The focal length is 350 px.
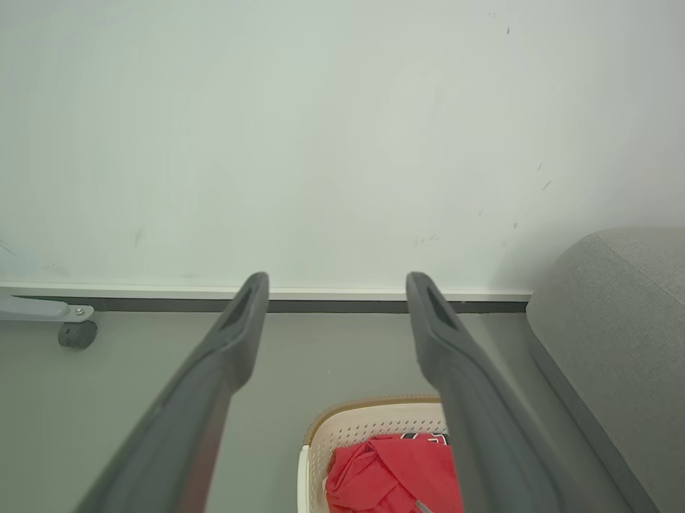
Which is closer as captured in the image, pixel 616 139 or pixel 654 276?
pixel 654 276

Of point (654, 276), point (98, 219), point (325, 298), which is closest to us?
point (654, 276)

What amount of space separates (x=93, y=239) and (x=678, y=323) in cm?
96.3

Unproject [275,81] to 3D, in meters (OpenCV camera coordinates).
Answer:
(-0.104, -0.272, 0.537)

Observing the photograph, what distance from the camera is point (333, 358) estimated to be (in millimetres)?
707

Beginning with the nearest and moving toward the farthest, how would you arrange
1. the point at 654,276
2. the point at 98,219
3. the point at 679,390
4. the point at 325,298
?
1. the point at 679,390
2. the point at 654,276
3. the point at 98,219
4. the point at 325,298

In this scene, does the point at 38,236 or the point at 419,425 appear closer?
the point at 419,425

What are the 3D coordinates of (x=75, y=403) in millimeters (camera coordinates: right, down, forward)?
(-462, 255, 555)

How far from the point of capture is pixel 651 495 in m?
0.431

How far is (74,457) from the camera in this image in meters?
0.488

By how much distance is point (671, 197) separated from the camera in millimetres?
735

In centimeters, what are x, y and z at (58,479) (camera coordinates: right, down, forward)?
(-42.0, 33.1, 45.9)

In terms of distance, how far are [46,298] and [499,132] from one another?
37.42 inches

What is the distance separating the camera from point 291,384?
25.43 inches

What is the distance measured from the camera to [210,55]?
50.8 cm

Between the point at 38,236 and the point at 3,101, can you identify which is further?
the point at 38,236

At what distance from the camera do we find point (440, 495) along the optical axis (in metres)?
0.459

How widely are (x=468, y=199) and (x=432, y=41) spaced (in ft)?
0.946

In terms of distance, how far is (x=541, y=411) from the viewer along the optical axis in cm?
64.4

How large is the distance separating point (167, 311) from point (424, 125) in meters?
0.653

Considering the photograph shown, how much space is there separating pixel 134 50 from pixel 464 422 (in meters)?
0.632

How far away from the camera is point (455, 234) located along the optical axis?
2.384 ft

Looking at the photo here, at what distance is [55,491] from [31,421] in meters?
0.140
